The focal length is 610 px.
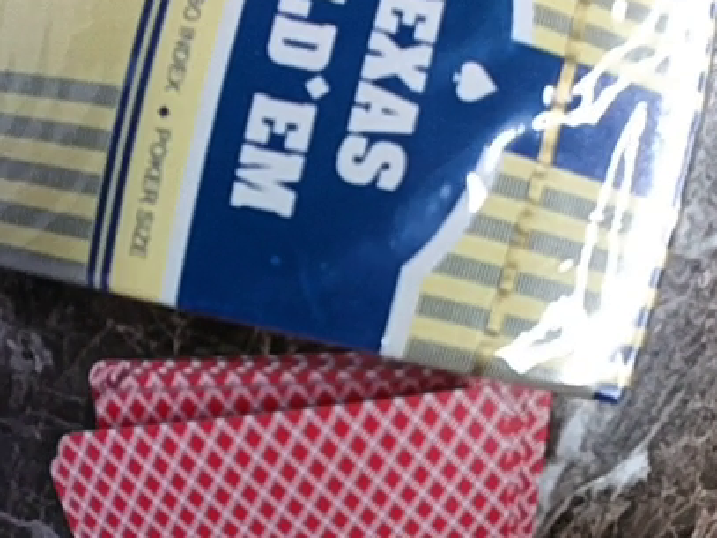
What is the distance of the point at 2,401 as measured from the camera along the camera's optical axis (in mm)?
87

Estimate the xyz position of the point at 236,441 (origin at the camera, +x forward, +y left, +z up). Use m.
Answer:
(0.075, 0.016, -0.022)

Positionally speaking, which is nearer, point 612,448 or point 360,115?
point 360,115

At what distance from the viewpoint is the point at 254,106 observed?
0.064m

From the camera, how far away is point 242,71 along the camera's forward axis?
63 millimetres

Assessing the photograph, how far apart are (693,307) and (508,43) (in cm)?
5.5

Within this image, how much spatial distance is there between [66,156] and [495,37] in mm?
50

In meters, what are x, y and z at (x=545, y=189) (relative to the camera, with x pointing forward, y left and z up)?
(0.066, -0.021, 0.009)

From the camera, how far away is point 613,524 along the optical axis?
9.4 centimetres

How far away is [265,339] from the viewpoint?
3.43 inches

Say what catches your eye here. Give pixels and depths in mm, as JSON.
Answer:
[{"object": "blue-and-yellow cardboard card box", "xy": [328, 115], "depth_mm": 64}]

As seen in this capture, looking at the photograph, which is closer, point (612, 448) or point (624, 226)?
point (624, 226)

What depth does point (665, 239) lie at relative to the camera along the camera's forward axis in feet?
0.221

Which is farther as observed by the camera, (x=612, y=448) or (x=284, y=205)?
(x=612, y=448)

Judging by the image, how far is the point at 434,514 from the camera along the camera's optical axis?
0.079 metres

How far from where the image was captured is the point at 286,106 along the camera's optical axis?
0.064m
